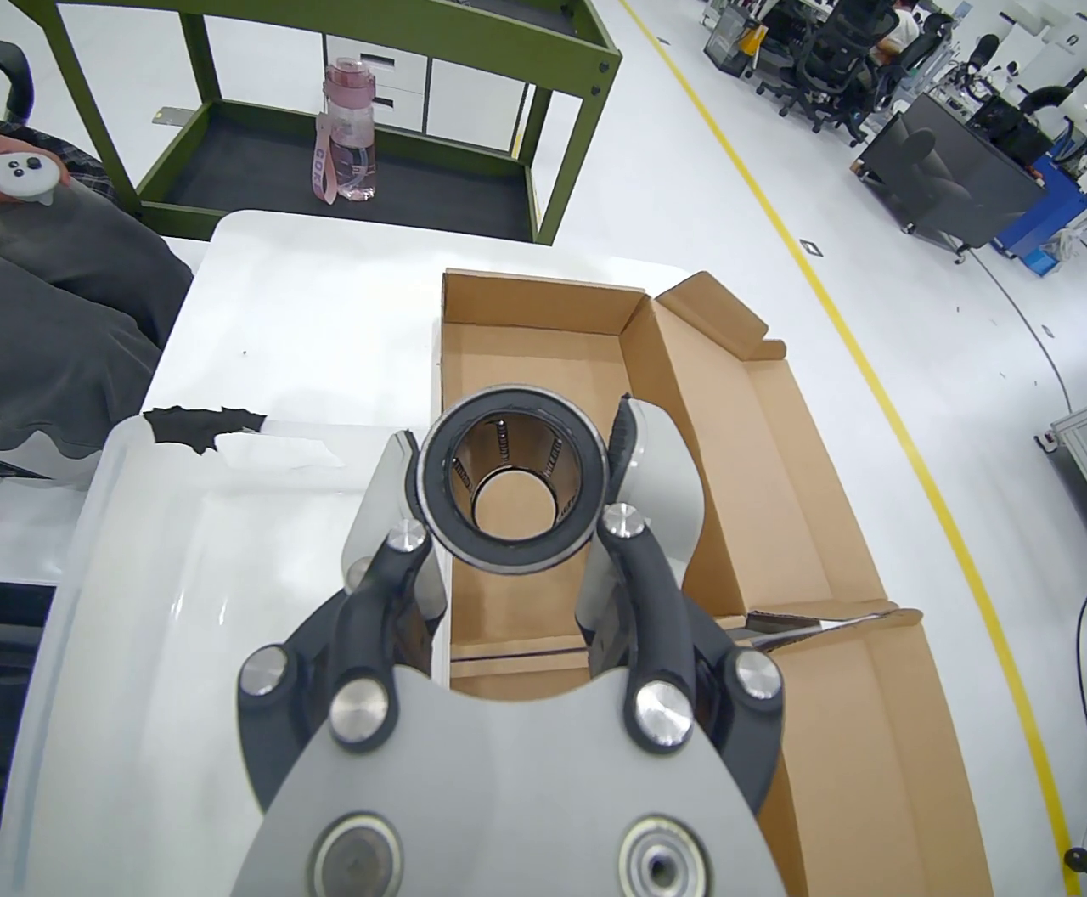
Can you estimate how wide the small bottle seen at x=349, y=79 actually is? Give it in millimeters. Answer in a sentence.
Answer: The breadth of the small bottle seen at x=349, y=79 is about 70 mm.
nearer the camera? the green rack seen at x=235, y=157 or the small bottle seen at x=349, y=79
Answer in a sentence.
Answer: Between the green rack seen at x=235, y=157 and the small bottle seen at x=349, y=79, the one closer to the camera is the small bottle.
